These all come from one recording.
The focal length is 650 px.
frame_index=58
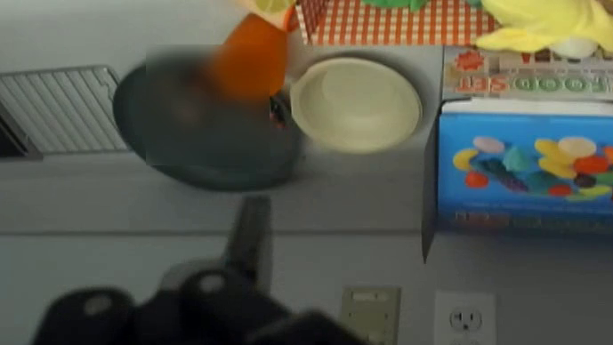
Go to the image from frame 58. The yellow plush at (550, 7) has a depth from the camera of 50.2 centimetres.
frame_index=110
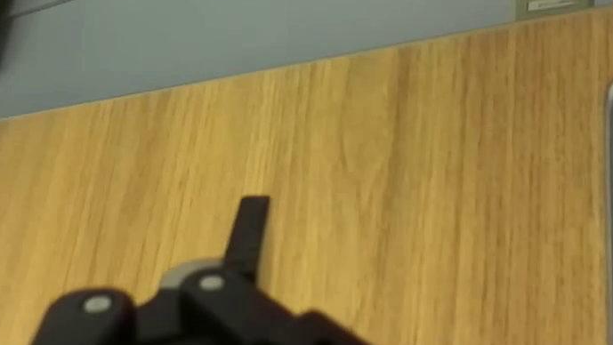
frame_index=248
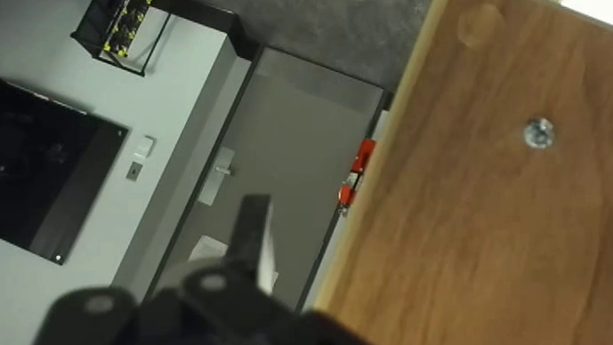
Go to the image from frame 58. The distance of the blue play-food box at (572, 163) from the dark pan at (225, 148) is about 48.9 centimetres.
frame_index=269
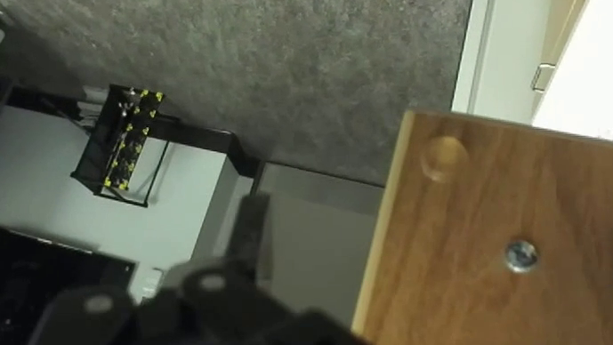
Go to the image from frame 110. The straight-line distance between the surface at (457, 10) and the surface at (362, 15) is 12.1 centimetres.
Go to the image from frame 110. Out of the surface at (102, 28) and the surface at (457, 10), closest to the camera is the surface at (457, 10).
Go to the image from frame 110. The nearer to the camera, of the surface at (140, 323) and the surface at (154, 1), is the surface at (140, 323).
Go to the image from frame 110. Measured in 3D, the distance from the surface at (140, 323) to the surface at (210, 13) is 84.5 centimetres.
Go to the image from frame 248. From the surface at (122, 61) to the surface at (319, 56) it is 113.2 centimetres.
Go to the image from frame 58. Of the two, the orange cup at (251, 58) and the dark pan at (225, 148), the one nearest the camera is the orange cup.
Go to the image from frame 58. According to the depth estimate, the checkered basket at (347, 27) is 63.0 centimetres from the camera.
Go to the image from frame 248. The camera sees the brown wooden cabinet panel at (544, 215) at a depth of 17.0 centimetres.
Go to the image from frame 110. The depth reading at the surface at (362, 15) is 76.2 centimetres.
